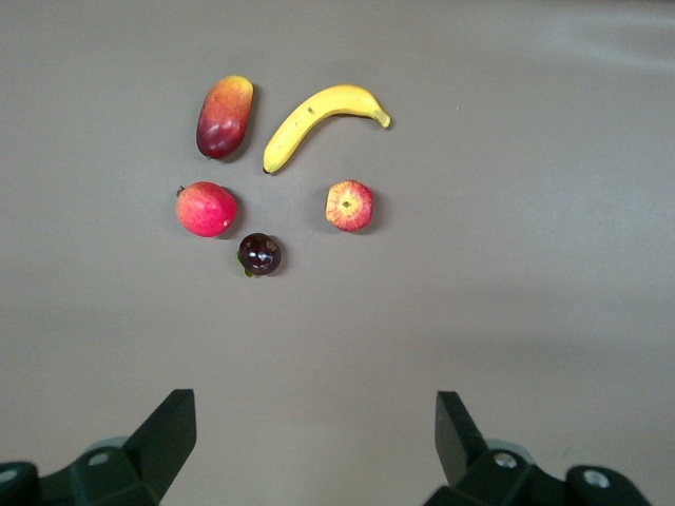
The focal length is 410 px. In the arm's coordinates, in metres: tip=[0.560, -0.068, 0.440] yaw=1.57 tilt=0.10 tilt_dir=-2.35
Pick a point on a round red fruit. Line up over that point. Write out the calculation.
Round red fruit: at (205, 206)
Going straight down, the gripper lands at: (357, 294)
Error right in the picture ≈ -0.202 m
Error up in the picture ≈ 0.130 m
Picture right, in the arm's axes = (cos(yaw), sin(yaw)) = (cos(1.57), sin(1.57)) = (0.001, 1.000)
Picture up, in the arm's axes = (-sin(yaw), cos(yaw)) = (-1.000, 0.001)
Move = error right · picture right + error up · picture up = -0.202 · (0.001, 1.000) + 0.130 · (-1.000, 0.001) = (-0.130, -0.202) m
Target = tip + move = (0.560, -0.068) + (-0.130, -0.202) = (0.430, -0.270) m
Length of the move = √((-0.130)² + (-0.202)²) = 0.240 m
Lined up before moving (within 0.02 m)? 0.240 ≥ 0.02, so no
